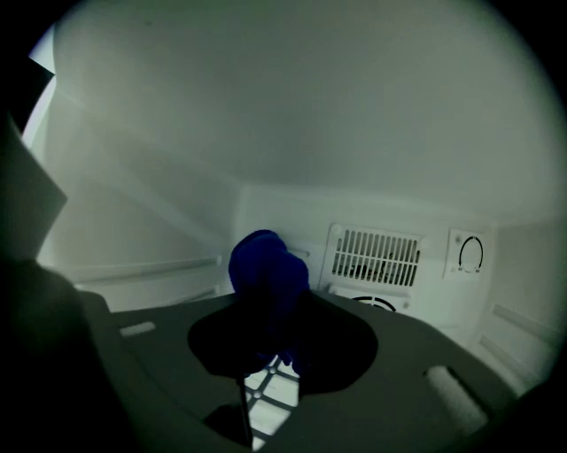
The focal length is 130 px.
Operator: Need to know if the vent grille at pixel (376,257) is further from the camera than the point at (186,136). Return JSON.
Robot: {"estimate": true}
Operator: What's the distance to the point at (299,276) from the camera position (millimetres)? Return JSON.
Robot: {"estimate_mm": 102}
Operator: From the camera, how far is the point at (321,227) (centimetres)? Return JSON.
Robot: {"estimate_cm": 13.5}
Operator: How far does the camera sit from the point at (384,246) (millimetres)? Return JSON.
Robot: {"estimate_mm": 112}
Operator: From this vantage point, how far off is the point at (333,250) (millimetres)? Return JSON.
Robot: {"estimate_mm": 128}
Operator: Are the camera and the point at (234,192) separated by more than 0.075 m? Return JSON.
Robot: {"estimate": true}
